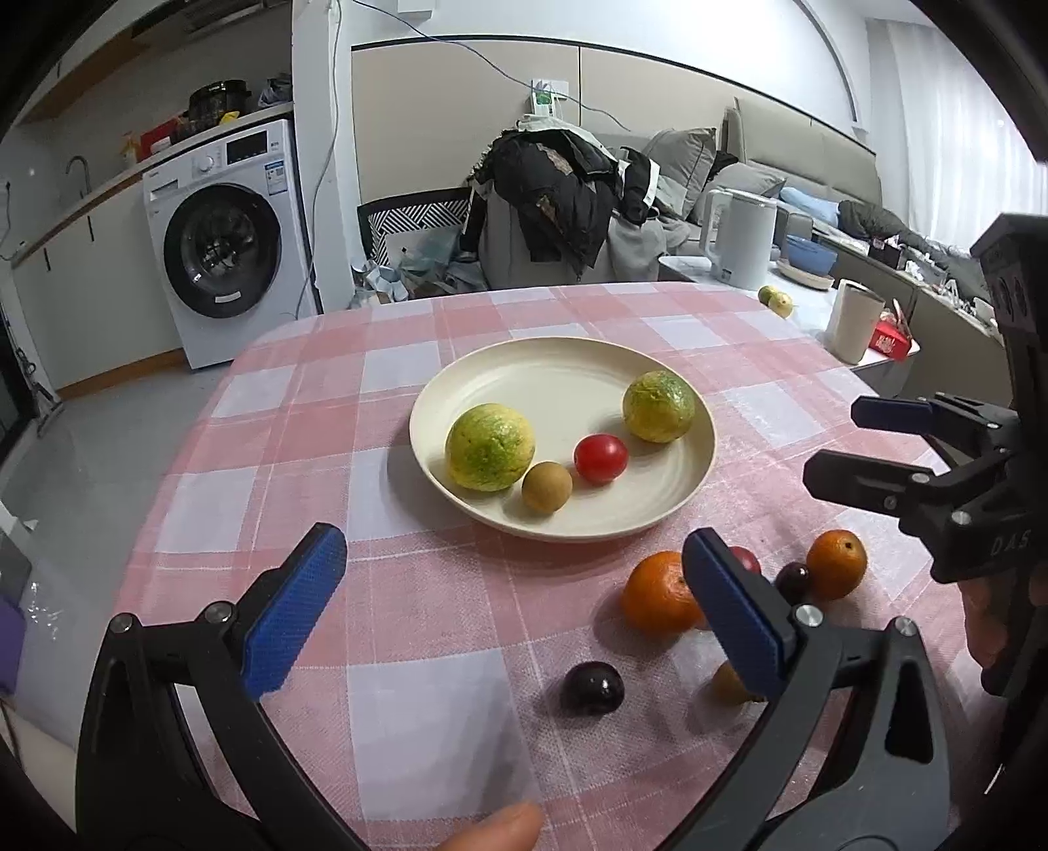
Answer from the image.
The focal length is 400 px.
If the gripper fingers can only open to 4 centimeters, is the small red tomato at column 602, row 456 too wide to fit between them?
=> nope
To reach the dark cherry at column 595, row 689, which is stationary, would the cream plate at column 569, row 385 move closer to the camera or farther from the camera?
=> closer
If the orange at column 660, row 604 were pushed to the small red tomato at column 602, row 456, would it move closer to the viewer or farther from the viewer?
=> farther
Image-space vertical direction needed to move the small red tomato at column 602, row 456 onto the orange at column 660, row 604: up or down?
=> down
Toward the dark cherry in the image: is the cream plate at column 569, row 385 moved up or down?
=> down
